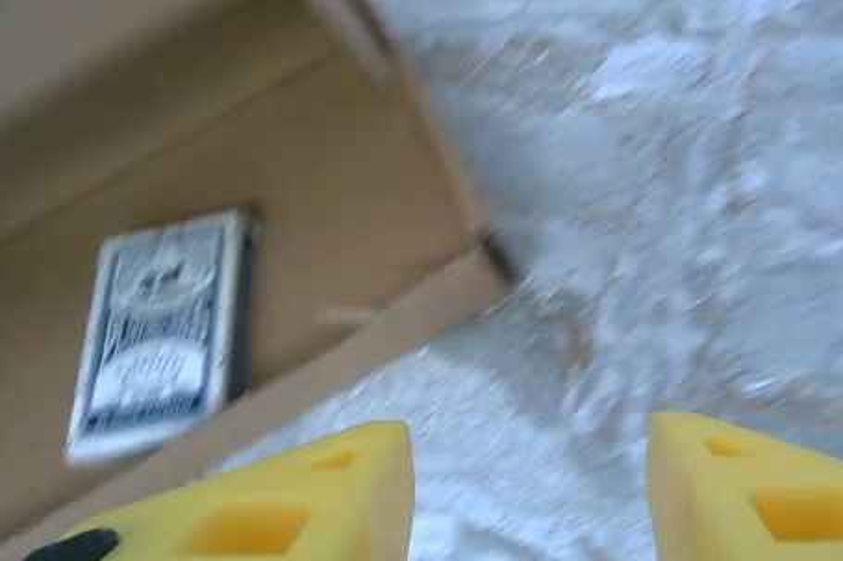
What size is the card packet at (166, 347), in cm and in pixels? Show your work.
Actual size ~ 9.3 cm
Endpoints: (150, 447), (187, 220)
Apparent size = sqrt((187 - 150)**2 + (447 - 220)**2) = 230 px
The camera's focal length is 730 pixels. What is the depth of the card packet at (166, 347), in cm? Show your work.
Depth = focal length * actual size / apparent size = 730 * 9.3 / 230 = 29.5 cm
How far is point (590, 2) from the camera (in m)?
0.344
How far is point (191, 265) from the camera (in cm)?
29.8
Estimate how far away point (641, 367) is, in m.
0.256
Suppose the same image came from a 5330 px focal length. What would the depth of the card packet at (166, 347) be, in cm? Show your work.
Depth = focal length * actual size / apparent size = 5330 * 9.3 / 230 = 215.5 cm
